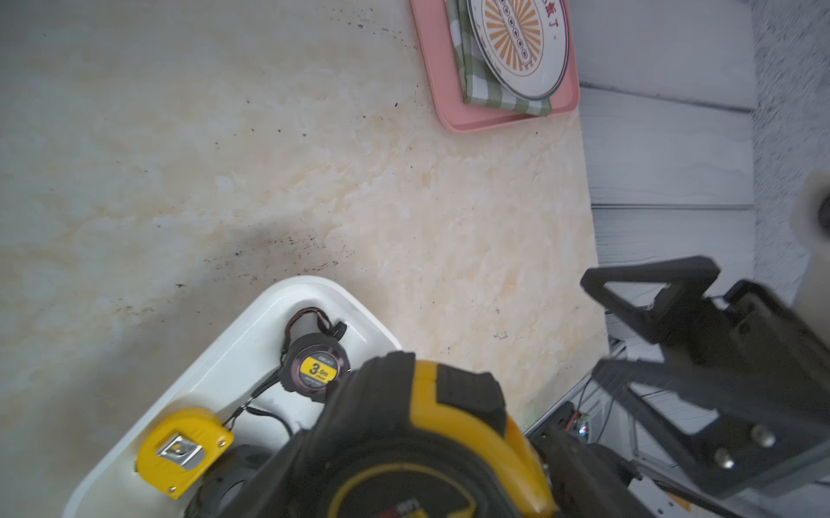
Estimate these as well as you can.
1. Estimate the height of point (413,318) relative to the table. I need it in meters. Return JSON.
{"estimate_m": 0.000}
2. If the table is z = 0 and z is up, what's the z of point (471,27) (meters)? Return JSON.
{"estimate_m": 0.031}
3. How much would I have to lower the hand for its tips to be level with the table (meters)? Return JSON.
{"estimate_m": 0.250}
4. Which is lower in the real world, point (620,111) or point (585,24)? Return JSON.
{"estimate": "point (585,24)"}
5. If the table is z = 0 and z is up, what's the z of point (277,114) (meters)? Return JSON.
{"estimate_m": 0.000}
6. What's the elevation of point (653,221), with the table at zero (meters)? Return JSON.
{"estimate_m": 0.088}
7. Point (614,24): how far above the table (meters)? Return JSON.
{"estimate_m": 0.058}
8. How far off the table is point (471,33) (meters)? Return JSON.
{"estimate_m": 0.031}
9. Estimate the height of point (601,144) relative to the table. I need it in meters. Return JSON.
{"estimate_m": 0.028}
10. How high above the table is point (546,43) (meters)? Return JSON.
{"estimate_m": 0.041}
